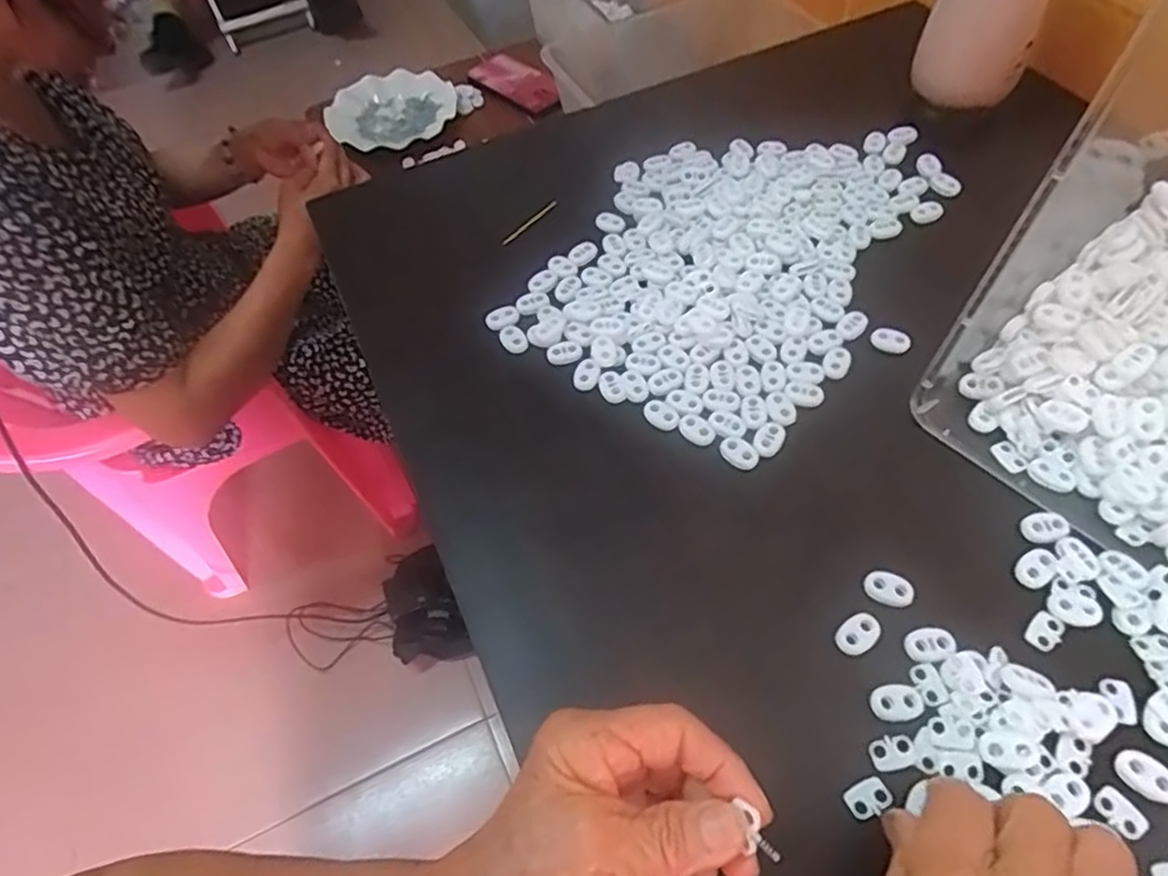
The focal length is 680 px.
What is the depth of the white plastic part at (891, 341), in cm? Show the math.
Edge pixels: (870, 336), (911, 347)
Physical size ≈ 2.6 cm
Size in the image = √((911 − 870)² + (347 − 336)²) = 42 px
Distance from the camera = focal length × physical size / size in the image = 680 × 2.6 / 42 = 42.1 cm
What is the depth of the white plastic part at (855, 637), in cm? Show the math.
Edge pixels: (839, 650), (875, 618)
Physical size ≈ 2.3 cm
Size in the image = √((875 − 839)² + (650 − 618)²) = 48 px
Distance from the camera = focal length × physical size / size in the image = 680 × 2.3 / 48 = 32.6 cm
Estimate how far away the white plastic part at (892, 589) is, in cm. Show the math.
Edge pixels: (864, 579), (914, 599)
Physical size ≈ 2.6 cm
Size in the image = √((914 − 864)² + (599 − 579)²) = 54 px
Distance from the camera = focal length × physical size / size in the image = 680 × 2.6 / 54 = 32.7 cm
